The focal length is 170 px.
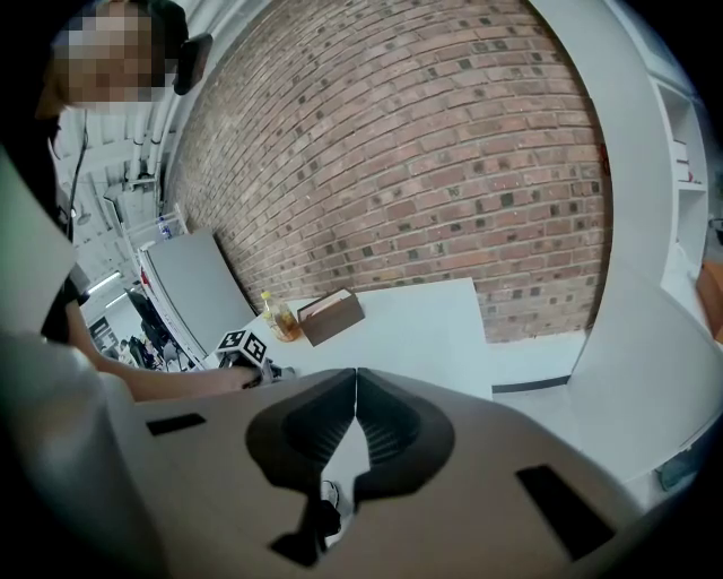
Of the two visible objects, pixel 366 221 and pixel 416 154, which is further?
pixel 366 221

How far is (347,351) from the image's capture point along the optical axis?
1.496ft

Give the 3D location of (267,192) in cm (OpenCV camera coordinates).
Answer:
(-47.2, -48.0, 75.4)

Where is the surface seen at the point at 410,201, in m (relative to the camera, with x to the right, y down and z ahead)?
(0.179, -0.292, 0.544)

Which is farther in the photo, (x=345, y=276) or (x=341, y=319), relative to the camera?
(x=345, y=276)

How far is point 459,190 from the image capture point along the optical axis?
18.24 inches

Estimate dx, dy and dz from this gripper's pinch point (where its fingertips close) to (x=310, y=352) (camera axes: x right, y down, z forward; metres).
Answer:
(-0.147, 0.155, 0.401)

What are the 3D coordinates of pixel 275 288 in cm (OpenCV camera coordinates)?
(-57.8, 1.9, 110.9)

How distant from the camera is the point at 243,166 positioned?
2.385 ft

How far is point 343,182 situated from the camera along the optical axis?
598 millimetres

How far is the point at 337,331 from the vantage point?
1.791ft

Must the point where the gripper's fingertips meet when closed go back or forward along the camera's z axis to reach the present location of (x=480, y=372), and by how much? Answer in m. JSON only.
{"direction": "forward", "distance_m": 0.144}

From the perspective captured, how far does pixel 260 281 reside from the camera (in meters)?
1.143

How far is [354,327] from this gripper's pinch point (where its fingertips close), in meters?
0.451

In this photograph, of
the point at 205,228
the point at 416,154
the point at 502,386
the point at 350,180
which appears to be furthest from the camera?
the point at 205,228

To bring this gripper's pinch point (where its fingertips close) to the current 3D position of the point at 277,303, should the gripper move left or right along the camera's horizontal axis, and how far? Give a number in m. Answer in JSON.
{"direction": "left", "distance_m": 0.285}

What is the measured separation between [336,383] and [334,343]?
1.447 ft

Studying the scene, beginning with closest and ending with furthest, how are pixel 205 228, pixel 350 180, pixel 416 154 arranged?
pixel 416 154
pixel 350 180
pixel 205 228

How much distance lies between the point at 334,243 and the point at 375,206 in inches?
9.81

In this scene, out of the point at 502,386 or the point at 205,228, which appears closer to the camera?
the point at 502,386

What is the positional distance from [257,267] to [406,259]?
0.989 m

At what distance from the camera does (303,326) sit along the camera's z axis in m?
0.499

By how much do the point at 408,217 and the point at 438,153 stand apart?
23.9cm

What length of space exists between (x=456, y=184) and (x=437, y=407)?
0.615 metres

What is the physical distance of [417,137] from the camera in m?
0.430

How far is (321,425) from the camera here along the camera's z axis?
0.238ft

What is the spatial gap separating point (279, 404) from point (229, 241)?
1.441m
